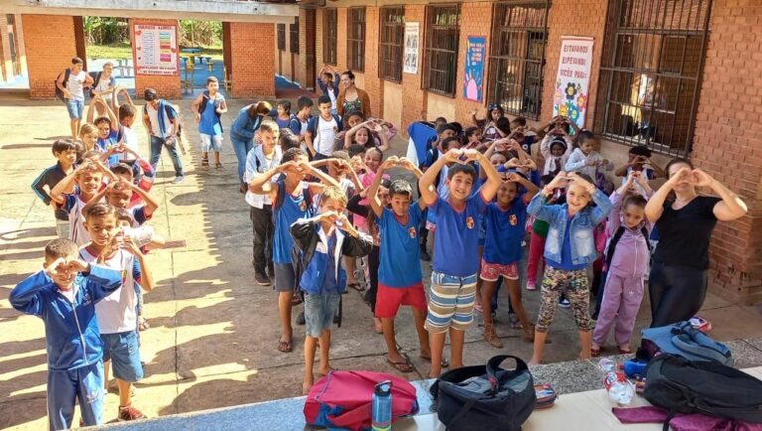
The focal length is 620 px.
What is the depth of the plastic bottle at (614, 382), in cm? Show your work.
Endpoints: (608, 357), (626, 405)
Real size ≈ 29.4 cm
Apparent size = √((626 − 608)² + (405 − 357)²) = 51 px
Depth = focal length × real size / apparent size = 620 × 29.4 / 51 = 357.4 cm
